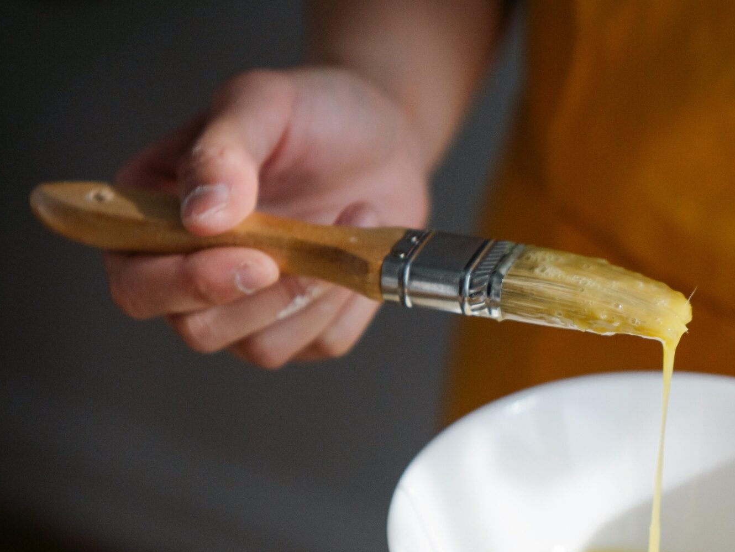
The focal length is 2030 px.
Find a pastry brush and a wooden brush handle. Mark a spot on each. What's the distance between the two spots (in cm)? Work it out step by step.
Pastry brush: at (388, 261), depth ≈ 55.9 cm
Wooden brush handle: at (172, 238), depth ≈ 61.0 cm
Difference in the image plane ≈ 6.7 cm
Depth difference = 61.0 - 55.9 = 5.1 cm
Total distance = √(difference in the image plane² + depth difference²) = √(6.7² + 5.1²) = 8.4 cm
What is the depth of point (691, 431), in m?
0.627
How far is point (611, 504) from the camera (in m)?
0.639
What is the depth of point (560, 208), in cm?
76.5
